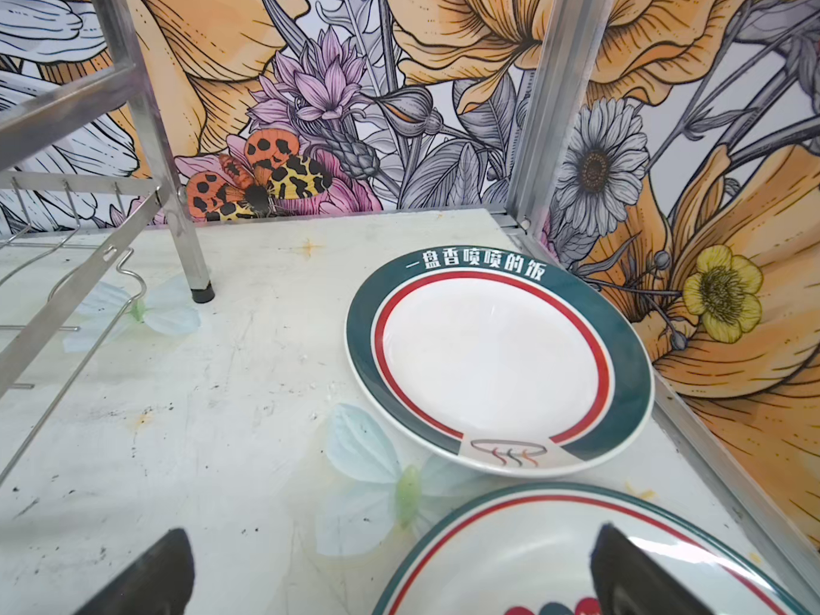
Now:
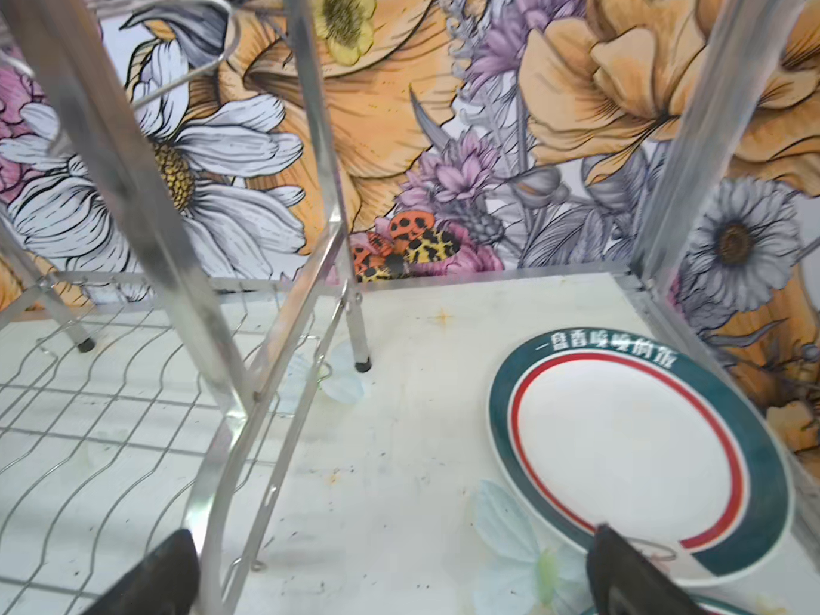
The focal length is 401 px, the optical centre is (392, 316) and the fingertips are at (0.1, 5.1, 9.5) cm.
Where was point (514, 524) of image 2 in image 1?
[373, 445]
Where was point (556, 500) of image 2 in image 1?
[423, 413]
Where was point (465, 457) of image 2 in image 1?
[321, 382]
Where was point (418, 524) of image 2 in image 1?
[253, 459]
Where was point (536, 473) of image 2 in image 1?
[402, 388]
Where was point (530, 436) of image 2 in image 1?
[396, 354]
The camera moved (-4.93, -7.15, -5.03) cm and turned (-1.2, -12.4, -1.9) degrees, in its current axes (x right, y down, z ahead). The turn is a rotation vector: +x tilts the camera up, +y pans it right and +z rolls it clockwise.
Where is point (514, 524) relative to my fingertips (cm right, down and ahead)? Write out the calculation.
Match in image 1: (373, 445)
Lens distortion: small, but non-square pixels can throw off triangulation
Estimated depth: about 28.6 cm
Right of the camera: about 8.7 cm
Down from the camera: about 13.8 cm
Offset = (right, down, depth) - fingertips = (8.7, 13.8, 28.6) - (0.1, 5.1, 9.5) = (8.6, 8.7, 19.1) cm
Between the fingers? no
